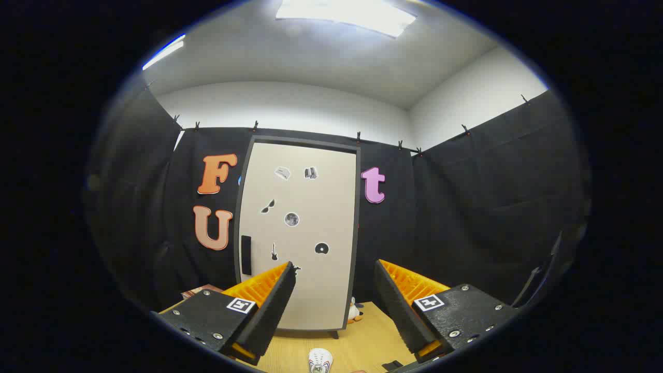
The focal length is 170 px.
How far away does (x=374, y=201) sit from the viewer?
118.3cm

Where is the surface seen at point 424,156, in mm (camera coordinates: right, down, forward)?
(648, -308, 1104)

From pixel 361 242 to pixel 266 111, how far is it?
4.766ft

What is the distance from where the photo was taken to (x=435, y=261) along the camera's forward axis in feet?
2.697

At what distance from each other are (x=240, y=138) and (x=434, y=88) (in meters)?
1.841

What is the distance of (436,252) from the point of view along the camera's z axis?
2.754ft

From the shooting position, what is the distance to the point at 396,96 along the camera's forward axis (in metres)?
1.478

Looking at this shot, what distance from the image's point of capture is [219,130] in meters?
0.982

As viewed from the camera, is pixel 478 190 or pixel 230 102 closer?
pixel 478 190

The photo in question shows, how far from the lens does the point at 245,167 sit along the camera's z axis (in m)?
0.453

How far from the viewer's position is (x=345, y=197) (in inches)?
19.92

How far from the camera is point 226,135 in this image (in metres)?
0.988

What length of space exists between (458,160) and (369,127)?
3.039 feet

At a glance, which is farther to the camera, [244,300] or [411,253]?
[411,253]

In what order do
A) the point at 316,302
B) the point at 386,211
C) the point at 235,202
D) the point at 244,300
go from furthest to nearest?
the point at 386,211 > the point at 235,202 > the point at 316,302 > the point at 244,300

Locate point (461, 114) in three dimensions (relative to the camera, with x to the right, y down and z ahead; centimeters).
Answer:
(97.3, -70.6, 90.7)

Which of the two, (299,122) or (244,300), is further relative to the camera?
(299,122)

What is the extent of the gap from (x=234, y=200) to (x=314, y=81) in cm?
153.1

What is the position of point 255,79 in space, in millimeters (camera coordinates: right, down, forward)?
(-882, -1427, 1283)

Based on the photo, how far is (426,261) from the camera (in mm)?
890

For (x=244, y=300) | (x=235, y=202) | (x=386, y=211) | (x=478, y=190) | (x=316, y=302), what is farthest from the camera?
(x=386, y=211)

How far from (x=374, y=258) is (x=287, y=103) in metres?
1.670

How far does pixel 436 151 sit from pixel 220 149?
1502mm
